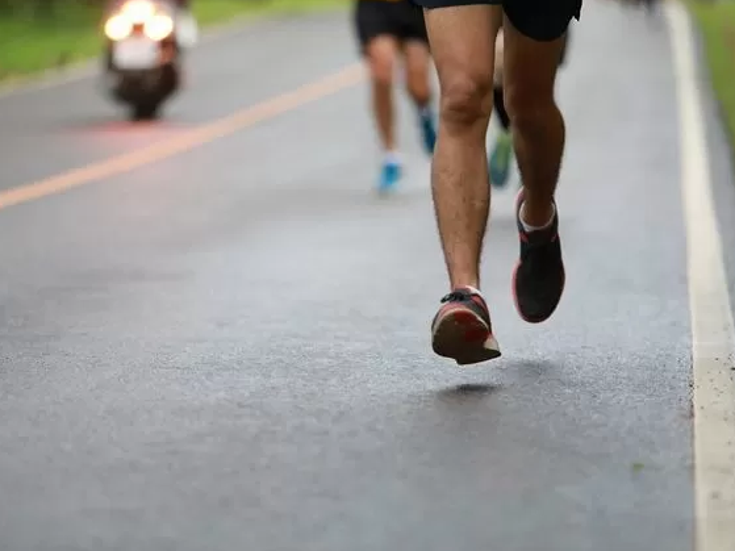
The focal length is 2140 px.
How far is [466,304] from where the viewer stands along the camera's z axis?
18.8ft

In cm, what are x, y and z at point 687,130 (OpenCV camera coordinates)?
(245, -111, 1642)

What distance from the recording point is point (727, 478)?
4753 millimetres

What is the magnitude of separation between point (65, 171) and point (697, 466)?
873 cm

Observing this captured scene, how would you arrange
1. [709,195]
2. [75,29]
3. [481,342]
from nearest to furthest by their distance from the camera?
[481,342]
[709,195]
[75,29]

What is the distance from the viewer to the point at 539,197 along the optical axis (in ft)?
21.9

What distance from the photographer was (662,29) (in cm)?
3327

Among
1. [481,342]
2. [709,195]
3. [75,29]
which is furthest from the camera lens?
[75,29]

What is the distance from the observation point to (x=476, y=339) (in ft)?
18.8

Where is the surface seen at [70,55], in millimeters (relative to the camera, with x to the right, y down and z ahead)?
(-3578, -2644, 25708)

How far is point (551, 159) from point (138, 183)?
20.3ft

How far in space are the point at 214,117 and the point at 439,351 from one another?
12.2 m

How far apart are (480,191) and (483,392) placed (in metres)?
0.61

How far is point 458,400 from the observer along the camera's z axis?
564 centimetres

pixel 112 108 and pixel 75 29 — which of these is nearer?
pixel 112 108

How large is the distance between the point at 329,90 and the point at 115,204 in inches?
401

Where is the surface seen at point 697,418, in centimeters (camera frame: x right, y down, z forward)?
(84, 36, 544)

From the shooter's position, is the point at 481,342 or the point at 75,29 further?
the point at 75,29

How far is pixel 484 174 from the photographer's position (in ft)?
19.9

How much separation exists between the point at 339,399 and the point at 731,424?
103 cm

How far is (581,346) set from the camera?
262 inches

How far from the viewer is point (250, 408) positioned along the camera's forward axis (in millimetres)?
5512
